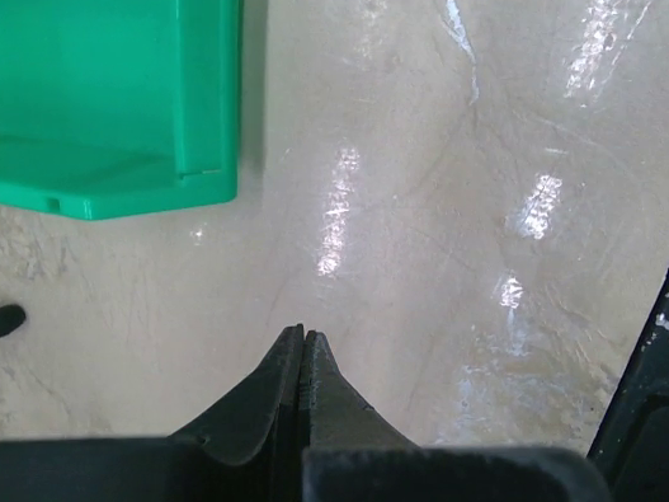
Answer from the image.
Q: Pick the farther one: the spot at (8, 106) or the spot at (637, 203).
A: spot at (8, 106)
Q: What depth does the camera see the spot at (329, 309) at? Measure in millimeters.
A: 275
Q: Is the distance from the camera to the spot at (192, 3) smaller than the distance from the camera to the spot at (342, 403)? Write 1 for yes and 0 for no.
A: 0
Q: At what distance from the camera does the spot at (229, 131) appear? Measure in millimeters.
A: 220
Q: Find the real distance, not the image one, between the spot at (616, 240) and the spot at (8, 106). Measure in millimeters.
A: 325
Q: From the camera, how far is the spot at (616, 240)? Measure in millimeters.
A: 228
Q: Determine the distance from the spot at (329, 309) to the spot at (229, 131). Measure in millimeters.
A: 111
